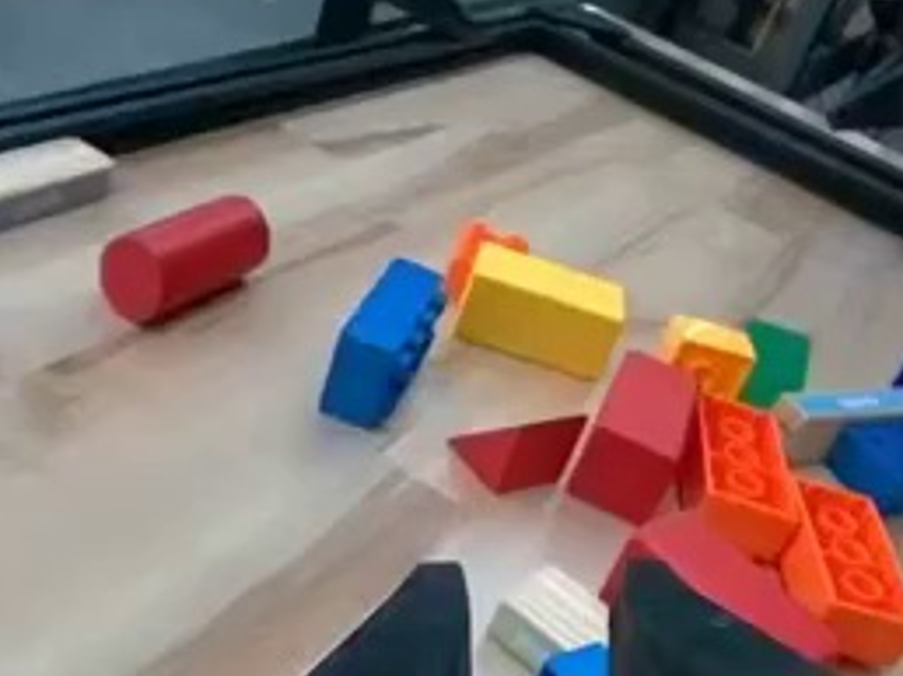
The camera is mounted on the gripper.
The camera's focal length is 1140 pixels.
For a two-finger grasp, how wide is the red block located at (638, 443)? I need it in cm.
2.9 cm.
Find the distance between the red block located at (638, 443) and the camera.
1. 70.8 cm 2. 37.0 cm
2
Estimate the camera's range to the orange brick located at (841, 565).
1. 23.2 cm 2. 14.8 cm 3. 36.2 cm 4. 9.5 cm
3
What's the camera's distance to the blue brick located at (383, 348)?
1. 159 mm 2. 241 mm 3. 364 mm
3
